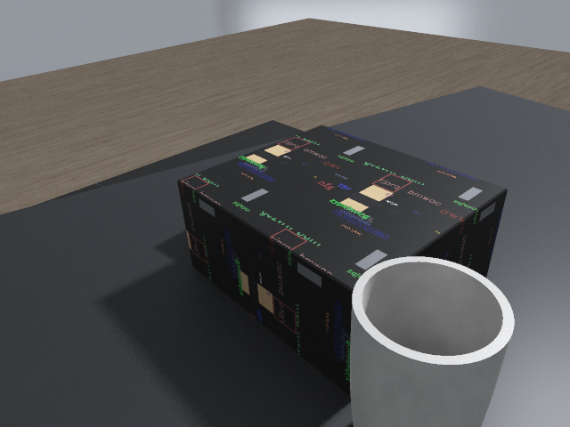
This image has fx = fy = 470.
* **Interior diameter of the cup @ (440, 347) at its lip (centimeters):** 4.4 cm
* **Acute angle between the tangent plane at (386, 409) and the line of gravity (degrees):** 1°
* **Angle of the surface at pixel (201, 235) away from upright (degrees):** 0°
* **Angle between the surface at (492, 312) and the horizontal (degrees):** 90°
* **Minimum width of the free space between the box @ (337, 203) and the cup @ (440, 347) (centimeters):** 0.5 cm
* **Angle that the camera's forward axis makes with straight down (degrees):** 58°
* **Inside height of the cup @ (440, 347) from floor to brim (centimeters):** 7.6 cm
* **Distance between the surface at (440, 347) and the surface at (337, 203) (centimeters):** 8.7 cm
